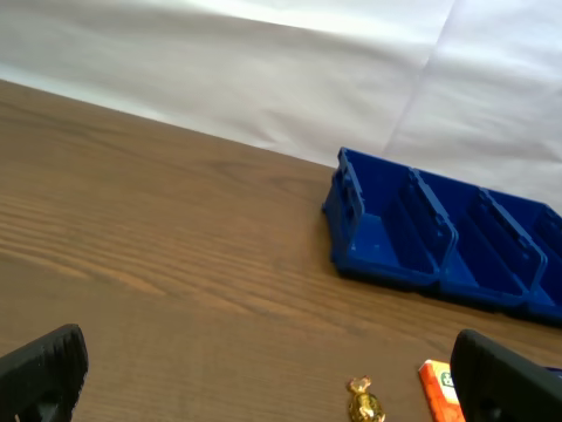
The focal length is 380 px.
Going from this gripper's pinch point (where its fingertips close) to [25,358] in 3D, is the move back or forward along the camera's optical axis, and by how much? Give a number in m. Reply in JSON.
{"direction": "back", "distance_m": 0.021}

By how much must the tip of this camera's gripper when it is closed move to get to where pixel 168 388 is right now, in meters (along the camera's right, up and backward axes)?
(-0.070, -0.082, -0.150)

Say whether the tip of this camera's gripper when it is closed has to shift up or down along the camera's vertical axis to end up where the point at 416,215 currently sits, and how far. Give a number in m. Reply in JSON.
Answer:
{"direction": "up", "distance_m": 0.031}

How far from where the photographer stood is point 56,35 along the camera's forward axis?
1.780 feet

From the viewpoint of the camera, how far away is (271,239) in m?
0.420

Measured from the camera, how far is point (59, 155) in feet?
1.434

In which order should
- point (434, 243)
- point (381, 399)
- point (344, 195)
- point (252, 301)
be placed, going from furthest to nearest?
point (344, 195) → point (434, 243) → point (252, 301) → point (381, 399)

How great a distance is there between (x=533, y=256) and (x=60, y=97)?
65.7 cm

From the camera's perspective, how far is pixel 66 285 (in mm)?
288

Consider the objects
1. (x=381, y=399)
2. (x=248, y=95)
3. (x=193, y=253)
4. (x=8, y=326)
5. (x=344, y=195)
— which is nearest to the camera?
(x=8, y=326)

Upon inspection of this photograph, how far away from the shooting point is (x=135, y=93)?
1.908ft

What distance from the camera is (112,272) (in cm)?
31.3

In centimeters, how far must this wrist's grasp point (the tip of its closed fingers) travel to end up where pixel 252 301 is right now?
24.2

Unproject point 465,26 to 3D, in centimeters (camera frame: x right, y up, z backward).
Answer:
(24.5, 24.6, -51.6)

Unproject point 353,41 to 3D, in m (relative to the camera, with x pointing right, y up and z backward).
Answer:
(0.098, 0.232, -0.526)

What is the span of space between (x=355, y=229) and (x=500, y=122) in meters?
0.372

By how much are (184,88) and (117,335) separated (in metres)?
0.417

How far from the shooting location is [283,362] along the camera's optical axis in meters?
0.291

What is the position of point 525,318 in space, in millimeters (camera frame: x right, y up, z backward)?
(270, -119, -432)

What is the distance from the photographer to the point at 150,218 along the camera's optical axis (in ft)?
1.278

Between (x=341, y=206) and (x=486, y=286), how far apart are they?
19.0 cm

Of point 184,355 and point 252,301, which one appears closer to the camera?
point 184,355

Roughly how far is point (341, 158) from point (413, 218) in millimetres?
107

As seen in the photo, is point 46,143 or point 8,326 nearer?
point 8,326

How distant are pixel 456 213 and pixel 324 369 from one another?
0.317 meters

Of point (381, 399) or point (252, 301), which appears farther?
point (252, 301)

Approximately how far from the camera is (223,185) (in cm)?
48.6
